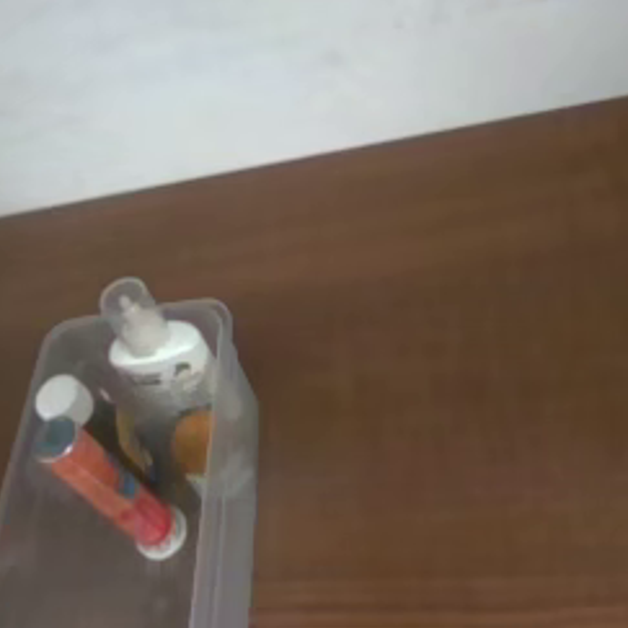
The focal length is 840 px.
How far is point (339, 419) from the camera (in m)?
0.573
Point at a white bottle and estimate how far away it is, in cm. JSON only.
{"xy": [158, 350], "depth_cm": 52.6}
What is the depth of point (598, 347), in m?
0.555
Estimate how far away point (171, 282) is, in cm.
70.4
